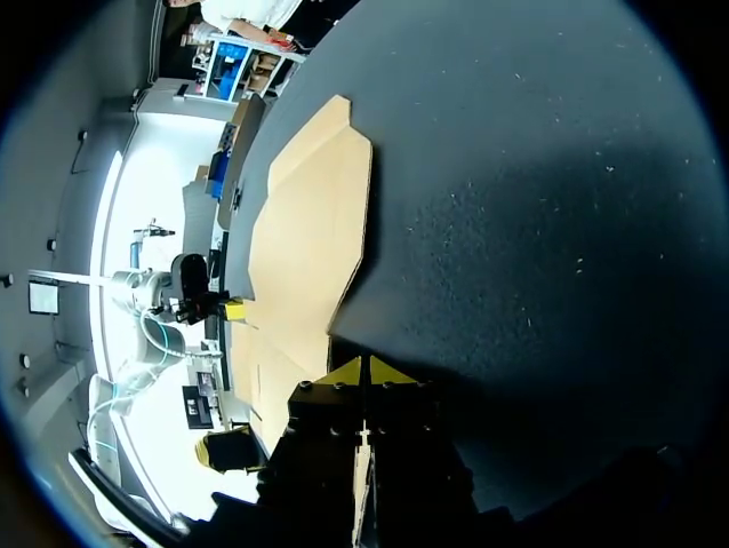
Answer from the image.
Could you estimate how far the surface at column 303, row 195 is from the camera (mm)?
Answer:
Roughly 183 mm
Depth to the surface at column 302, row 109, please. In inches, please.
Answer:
Roughly 9.4 in
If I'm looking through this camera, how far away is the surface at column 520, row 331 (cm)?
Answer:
Roughly 5.7 cm
